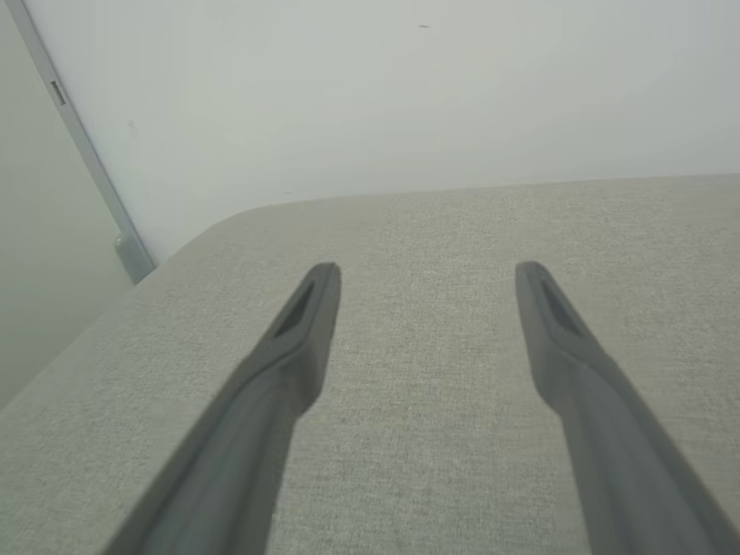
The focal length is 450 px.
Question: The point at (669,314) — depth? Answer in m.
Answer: 0.249

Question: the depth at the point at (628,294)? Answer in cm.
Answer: 27.1

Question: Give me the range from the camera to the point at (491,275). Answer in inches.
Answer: 12.8

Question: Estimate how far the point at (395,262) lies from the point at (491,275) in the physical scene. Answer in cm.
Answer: 8.6

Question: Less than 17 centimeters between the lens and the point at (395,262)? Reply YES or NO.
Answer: NO

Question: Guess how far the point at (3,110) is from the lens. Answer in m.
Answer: 0.712

